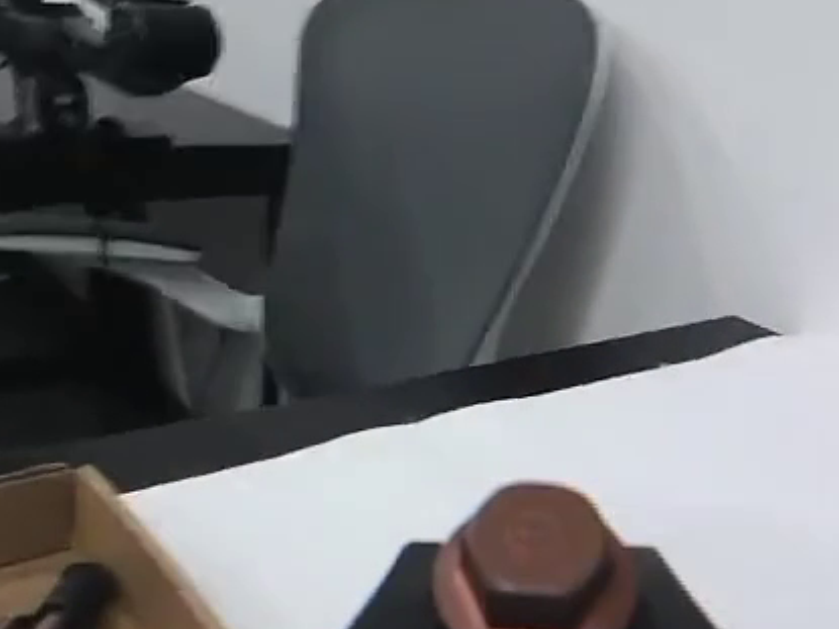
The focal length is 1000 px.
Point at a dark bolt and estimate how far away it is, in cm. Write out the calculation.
Pixel: (532, 549)
Opposite edges: (461, 552), (612, 564)
Size in pixels = √((612 - 461)² + (564 - 552)²) = 151 px
True size ≈ 1.5 cm
Distance = focal length · true size / size in pixels = 1000 · 1.5 / 151 = 9.9 cm
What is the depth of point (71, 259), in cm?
112.6
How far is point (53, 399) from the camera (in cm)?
202.0
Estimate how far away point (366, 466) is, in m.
0.536
